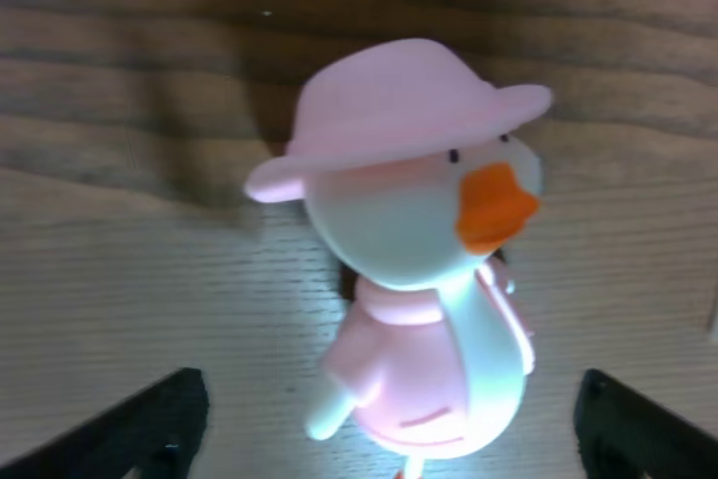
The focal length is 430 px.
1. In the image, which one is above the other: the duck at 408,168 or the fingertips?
the duck at 408,168
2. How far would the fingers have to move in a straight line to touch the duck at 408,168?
roughly 50 millimetres
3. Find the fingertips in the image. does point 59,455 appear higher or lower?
lower
